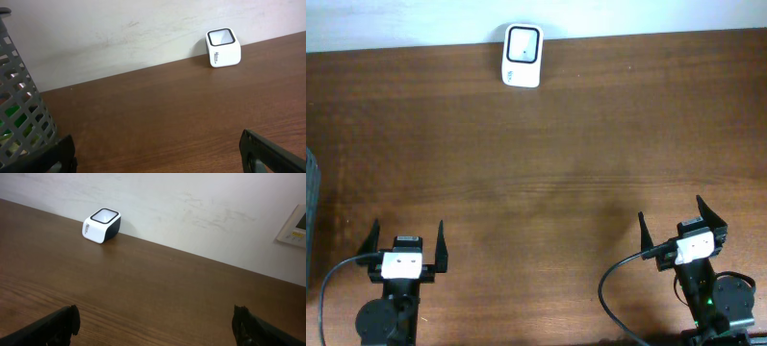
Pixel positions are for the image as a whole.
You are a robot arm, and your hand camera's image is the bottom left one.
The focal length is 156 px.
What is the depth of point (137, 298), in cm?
34.4
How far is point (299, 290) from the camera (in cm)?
56.0
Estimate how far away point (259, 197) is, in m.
0.493
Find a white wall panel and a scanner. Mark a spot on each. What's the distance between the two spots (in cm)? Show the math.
White wall panel: pixel (294, 227), depth: about 50.6 cm
Scanner: pixel (101, 225), depth: about 50.5 cm
Offset in the image plane: about 63.2 cm
Depth offset = 50.6 - 50.5 = 0.1 cm
Total distance = sqrt(offset in the image plane^2 + depth offset^2) = sqrt(63.2^2 + 0.1^2) = 63.2 cm
